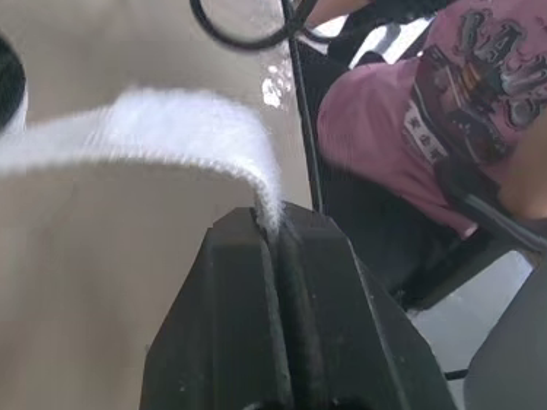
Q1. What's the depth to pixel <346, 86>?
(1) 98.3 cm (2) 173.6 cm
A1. 1

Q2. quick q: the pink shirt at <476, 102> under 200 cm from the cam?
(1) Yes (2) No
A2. 1

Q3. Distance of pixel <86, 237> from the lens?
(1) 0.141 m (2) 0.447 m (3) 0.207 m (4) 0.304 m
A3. 3

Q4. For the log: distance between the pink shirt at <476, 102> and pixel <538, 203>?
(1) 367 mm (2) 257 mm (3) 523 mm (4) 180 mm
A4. 4

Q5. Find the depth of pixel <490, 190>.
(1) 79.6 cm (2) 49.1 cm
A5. 1

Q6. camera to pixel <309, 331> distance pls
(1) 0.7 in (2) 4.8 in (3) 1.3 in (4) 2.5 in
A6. 4

